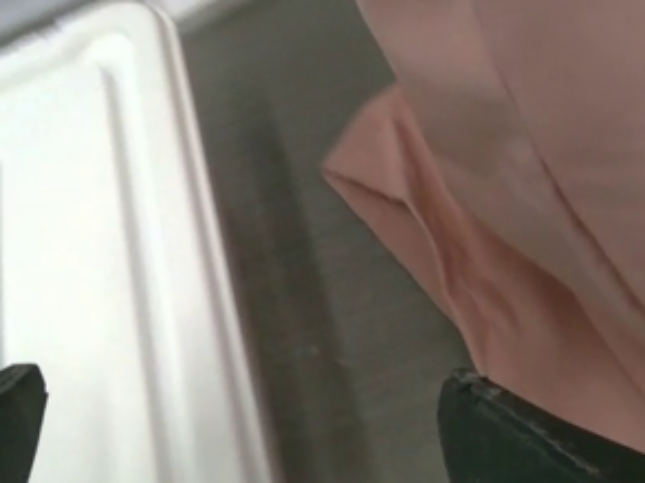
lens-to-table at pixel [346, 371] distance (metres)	0.374
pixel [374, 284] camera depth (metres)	0.395
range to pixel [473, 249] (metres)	0.381
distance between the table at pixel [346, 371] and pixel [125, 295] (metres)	0.160
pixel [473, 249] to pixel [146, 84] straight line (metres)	0.192
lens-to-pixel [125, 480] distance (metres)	0.218
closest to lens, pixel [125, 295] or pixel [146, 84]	pixel [125, 295]
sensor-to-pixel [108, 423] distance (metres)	0.229
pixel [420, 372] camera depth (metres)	0.366
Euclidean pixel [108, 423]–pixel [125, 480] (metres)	0.022
